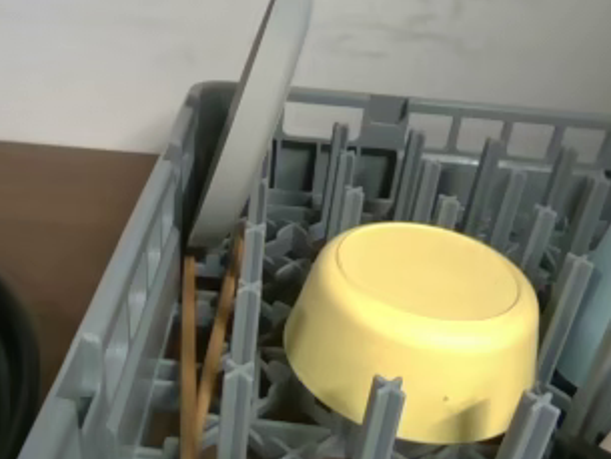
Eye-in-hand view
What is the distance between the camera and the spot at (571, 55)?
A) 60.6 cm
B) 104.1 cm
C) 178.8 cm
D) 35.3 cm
A)
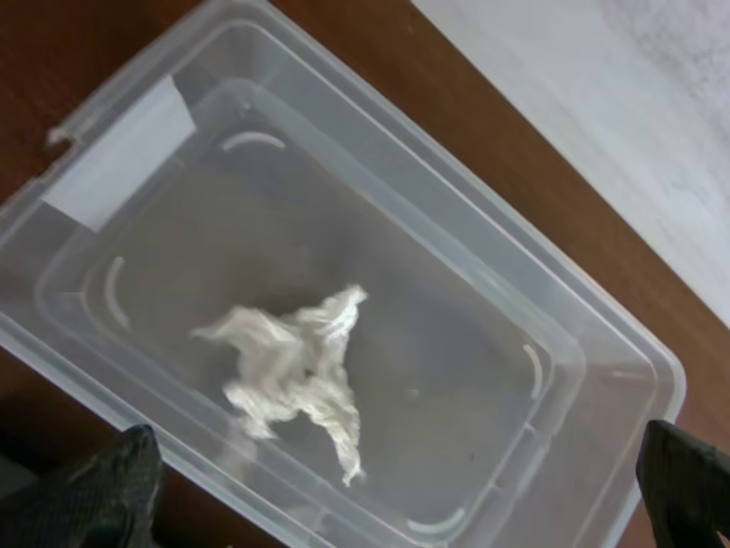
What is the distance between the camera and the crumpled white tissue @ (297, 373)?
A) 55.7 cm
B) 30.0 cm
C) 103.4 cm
B)
